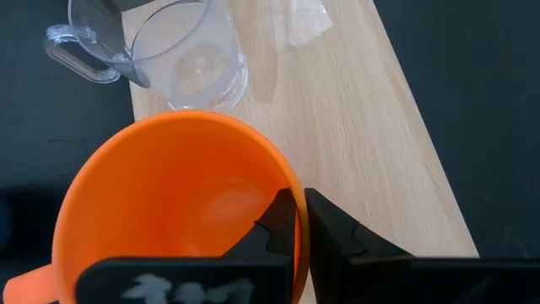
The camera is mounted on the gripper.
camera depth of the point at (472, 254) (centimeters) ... 15.8
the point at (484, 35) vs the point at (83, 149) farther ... point at (83, 149)
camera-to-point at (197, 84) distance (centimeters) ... 19.6
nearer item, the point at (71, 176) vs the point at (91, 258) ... point at (91, 258)
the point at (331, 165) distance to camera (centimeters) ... 17.5
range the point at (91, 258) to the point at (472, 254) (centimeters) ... 19.6
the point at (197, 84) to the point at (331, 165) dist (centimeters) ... 11.0
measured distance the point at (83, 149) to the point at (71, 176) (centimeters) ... 2.6
